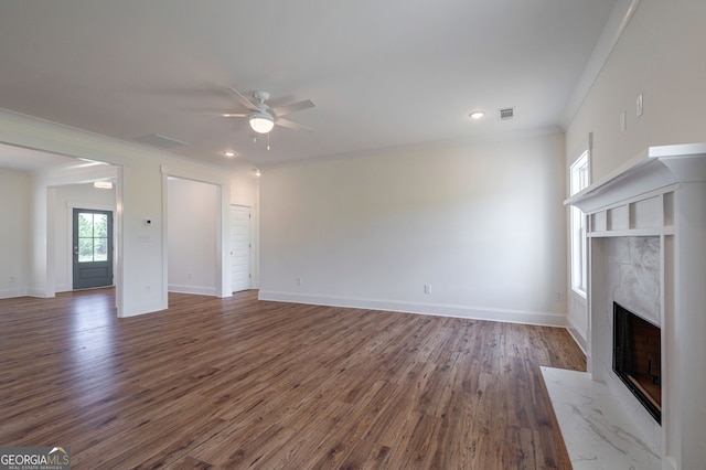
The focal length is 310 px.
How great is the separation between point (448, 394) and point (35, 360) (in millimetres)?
4012

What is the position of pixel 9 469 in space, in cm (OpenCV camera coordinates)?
(-185, 126, 168)

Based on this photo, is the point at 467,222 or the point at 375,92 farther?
the point at 467,222

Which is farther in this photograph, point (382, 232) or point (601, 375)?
point (382, 232)

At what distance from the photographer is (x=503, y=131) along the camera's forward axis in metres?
4.45

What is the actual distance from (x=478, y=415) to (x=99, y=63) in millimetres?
4139

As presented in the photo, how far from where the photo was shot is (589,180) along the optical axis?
318 centimetres

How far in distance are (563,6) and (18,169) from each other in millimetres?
9781

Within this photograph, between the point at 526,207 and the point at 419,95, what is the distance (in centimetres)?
236

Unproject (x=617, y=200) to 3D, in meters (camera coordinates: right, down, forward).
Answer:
(1.59, -0.21, 1.88)

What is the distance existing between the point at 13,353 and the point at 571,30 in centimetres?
603

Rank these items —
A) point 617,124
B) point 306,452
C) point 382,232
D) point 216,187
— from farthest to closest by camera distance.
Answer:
point 216,187, point 382,232, point 617,124, point 306,452

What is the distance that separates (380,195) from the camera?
5.39 metres

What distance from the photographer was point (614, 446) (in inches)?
69.3

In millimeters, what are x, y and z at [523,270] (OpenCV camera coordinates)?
(2429, 511, 4445)

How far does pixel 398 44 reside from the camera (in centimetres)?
246

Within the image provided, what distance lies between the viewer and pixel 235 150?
538 centimetres

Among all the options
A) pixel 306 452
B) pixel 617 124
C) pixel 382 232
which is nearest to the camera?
pixel 306 452

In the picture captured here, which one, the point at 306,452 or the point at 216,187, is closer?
the point at 306,452

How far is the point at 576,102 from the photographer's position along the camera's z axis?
338cm

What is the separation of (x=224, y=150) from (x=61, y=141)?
6.90 ft

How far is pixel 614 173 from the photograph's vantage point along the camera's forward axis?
1.53m

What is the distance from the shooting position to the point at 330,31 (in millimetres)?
2312
